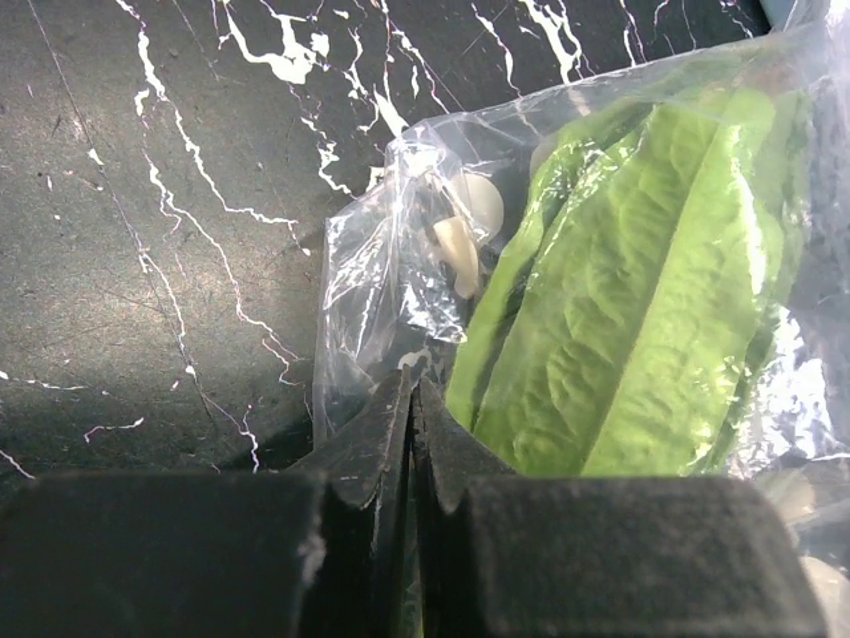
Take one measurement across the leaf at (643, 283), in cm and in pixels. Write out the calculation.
True size ~ 6.4 cm
Opposite edges: (543, 244), (757, 327)
Size in the image = sqrt((757 - 543)**2 + (327 - 244)**2) = 230 px
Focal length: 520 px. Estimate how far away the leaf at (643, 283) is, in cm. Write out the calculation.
Depth = focal length * true size / size in the image = 520 * 6.4 / 230 = 14.5 cm
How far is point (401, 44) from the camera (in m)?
0.184
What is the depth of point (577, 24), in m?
0.237
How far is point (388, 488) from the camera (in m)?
0.075
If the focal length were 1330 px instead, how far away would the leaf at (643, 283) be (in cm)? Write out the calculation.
Depth = focal length * true size / size in the image = 1330 * 6.4 / 230 = 37.0 cm
